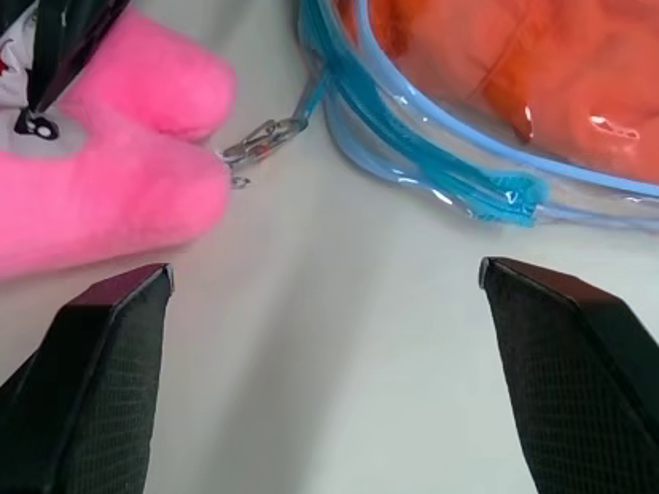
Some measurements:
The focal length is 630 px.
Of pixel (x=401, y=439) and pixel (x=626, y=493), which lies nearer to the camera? Looks like pixel (x=626, y=493).
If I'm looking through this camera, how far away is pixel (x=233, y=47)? Looks like 20.7 cm.
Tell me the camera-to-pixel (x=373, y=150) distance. Estimated at 20.0 cm.
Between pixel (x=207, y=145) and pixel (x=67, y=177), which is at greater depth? Pixel (x=207, y=145).
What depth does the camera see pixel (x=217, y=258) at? It's about 17.7 cm away.
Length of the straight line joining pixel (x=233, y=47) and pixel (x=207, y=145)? The distance is about 4.0 cm.
